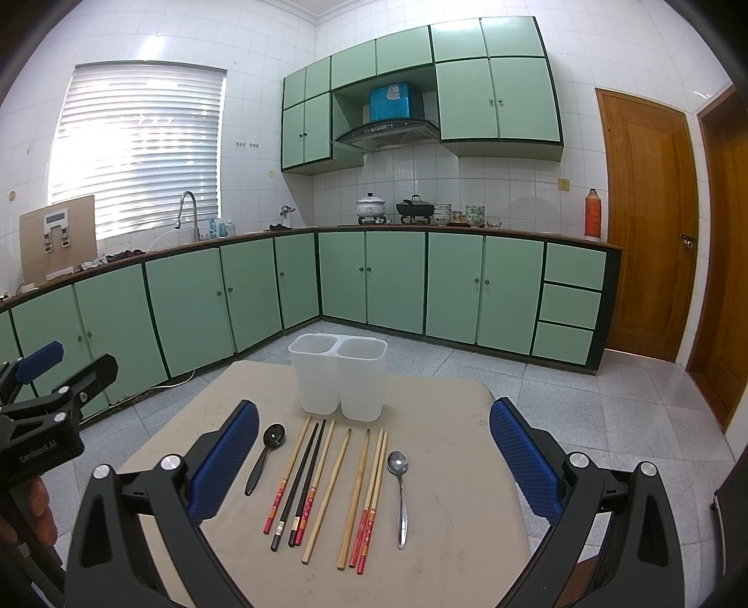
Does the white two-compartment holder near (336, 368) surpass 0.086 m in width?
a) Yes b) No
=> a) Yes
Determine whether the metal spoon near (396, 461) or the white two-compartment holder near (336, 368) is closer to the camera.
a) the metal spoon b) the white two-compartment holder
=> a) the metal spoon
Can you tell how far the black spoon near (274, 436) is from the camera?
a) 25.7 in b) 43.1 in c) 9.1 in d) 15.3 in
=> d) 15.3 in
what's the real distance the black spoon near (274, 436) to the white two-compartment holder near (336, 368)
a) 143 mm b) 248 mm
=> a) 143 mm
